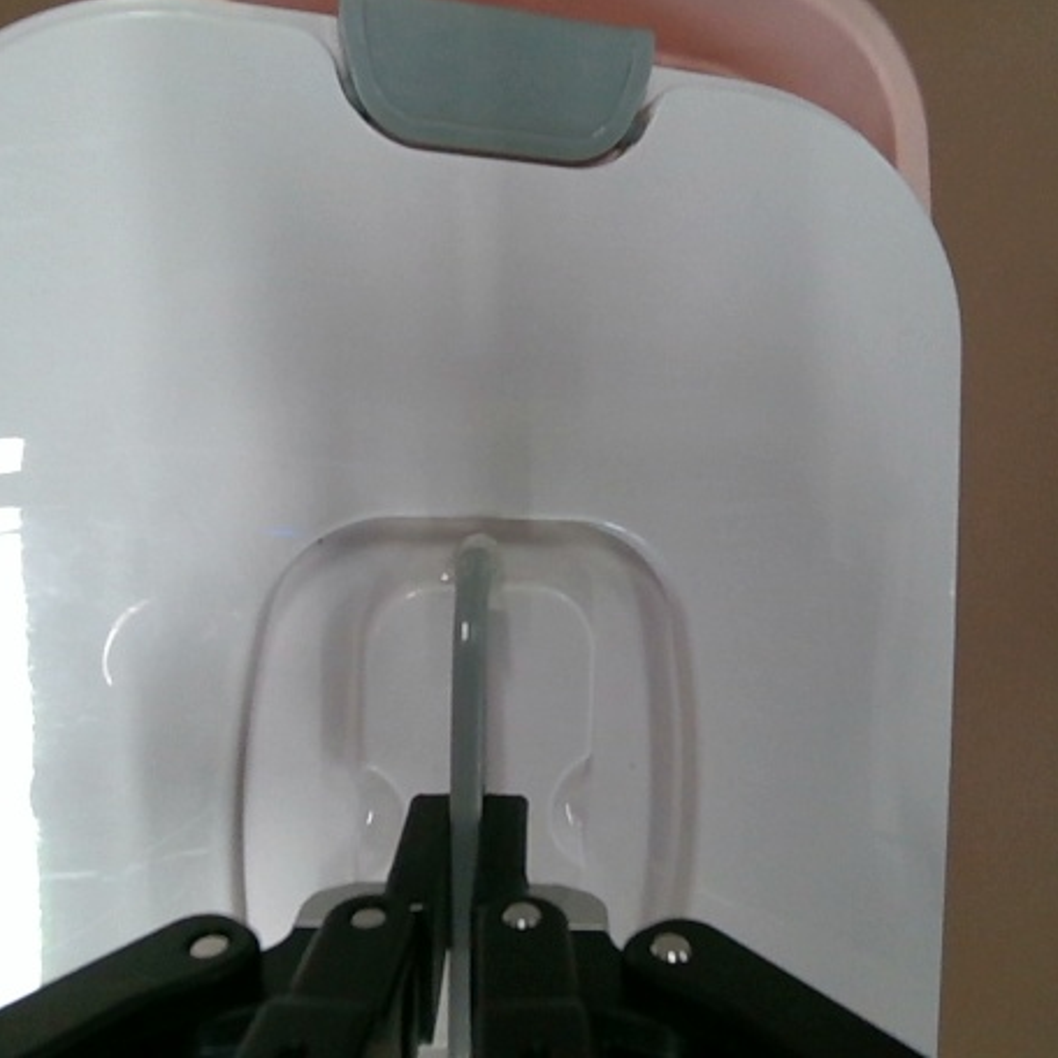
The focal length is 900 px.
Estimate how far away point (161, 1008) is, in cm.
10.0
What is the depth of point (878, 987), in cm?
19.8
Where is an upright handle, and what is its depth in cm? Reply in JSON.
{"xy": [472, 639], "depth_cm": 17.5}
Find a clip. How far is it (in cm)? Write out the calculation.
Position in the image: (495, 80)
Edge pixels: (341, 57), (643, 107)
Apparent size = √((643 - 341)² + (107 - 57)²) = 306 px
Physical size ≈ 6.1 cm
Distance from the camera = focal length × physical size / apparent size = 900 × 6.1 / 306 = 17.9 cm
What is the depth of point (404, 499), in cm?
19.0
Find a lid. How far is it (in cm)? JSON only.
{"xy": [119, 407], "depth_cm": 17.2}
